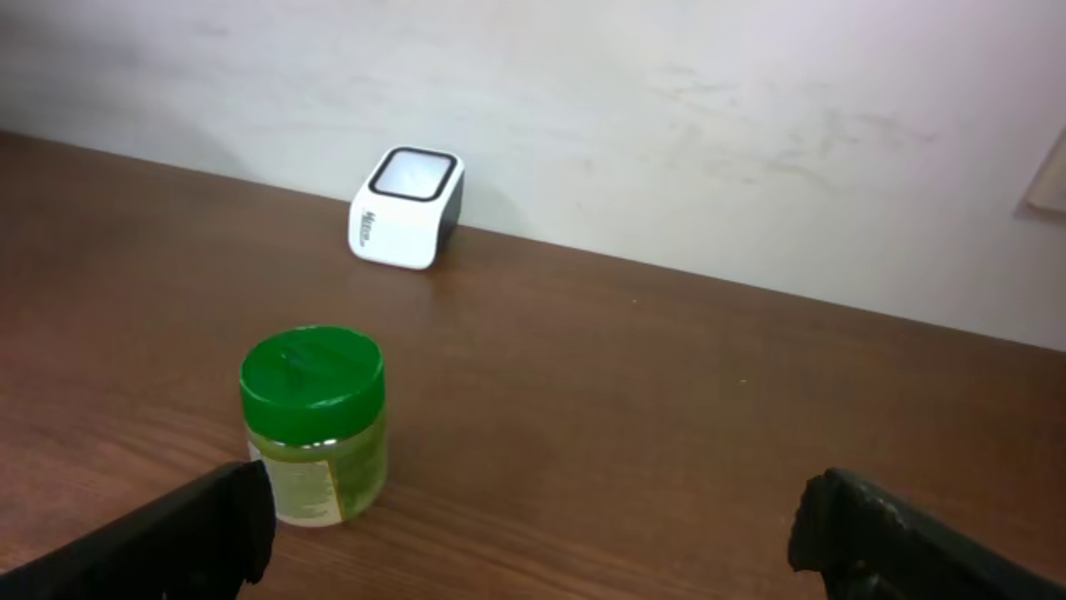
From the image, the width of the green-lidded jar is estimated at 2.4 inches.
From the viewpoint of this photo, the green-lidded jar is 10.1 inches away.
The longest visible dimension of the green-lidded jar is 3.9 inches.
